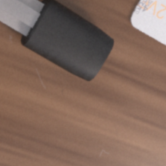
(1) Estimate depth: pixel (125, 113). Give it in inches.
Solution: About 6.3in.
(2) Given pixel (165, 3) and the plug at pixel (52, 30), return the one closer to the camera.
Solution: The plug at pixel (52, 30).
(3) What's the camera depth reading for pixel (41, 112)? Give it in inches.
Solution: About 5.9in.
